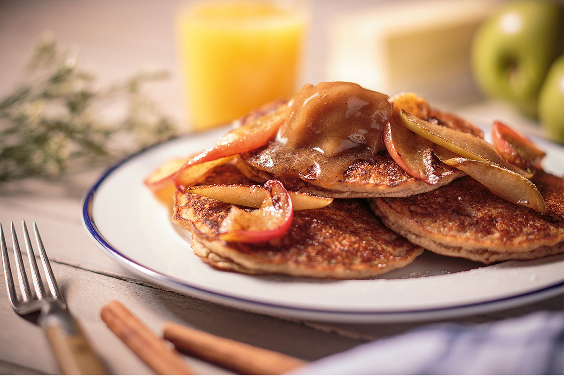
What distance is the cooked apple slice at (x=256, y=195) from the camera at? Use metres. About 0.325 metres.
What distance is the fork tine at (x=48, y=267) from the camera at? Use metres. About 0.320 metres.
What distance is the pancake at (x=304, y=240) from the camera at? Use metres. About 0.310 metres.
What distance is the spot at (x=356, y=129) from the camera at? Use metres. About 0.340 metres.
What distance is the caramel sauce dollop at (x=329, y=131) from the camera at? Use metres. About 0.340 metres.
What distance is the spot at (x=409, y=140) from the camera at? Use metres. About 0.341 metres.
